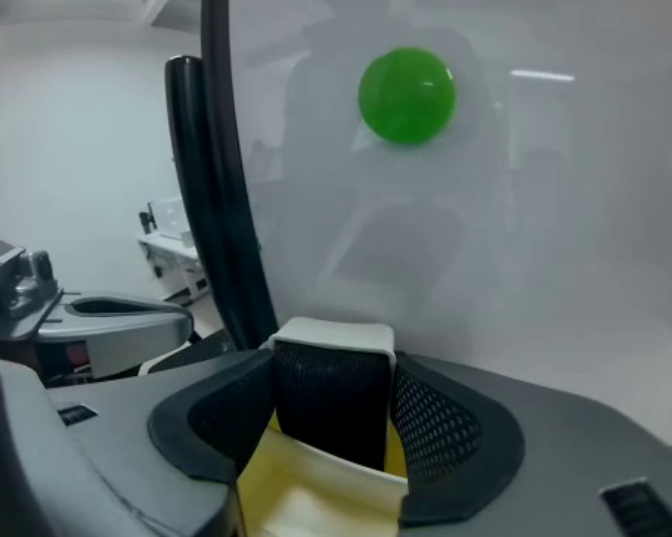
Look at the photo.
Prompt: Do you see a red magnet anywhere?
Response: Nope.

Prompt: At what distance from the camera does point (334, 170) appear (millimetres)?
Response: Around 76 mm.

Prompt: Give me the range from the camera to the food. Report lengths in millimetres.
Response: I don't see any food in this image.

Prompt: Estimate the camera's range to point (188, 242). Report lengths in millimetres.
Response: Roughly 1148 mm.

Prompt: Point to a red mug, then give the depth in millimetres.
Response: I can't spot any red mug.

